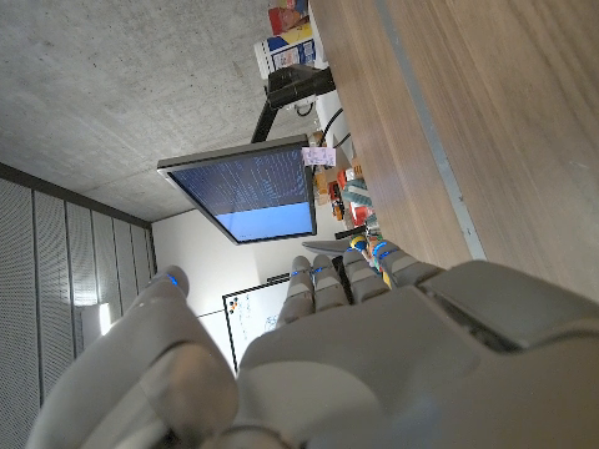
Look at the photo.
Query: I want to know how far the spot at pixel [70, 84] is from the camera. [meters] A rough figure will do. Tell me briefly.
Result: 1.05 m from the camera.
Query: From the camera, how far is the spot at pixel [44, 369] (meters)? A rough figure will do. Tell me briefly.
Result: Somewhere near 1.24 m.
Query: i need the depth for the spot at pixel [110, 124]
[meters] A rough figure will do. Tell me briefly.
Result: 1.29 m from the camera.
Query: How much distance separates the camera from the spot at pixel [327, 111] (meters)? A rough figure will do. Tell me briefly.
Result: Depth: 1.06 m.
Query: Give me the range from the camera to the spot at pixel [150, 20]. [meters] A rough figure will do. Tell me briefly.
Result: Estimated at 0.94 m.
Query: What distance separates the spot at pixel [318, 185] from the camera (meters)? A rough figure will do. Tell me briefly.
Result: Maybe 1.66 m.
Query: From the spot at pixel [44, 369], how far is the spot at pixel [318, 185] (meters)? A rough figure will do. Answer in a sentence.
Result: They're about 1.70 m apart.
